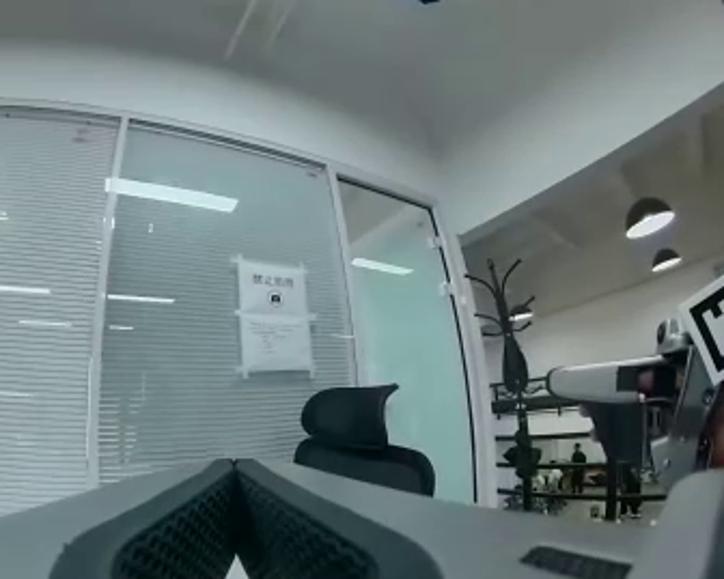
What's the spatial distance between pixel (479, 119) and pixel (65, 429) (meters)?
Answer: ~2.984 m
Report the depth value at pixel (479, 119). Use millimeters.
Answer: ~2378 mm
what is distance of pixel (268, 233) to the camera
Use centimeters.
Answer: ~138.2 cm
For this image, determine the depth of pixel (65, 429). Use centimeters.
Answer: ~64.8 cm
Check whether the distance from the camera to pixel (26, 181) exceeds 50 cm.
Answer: Yes
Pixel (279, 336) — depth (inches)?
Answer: ~49.3 in
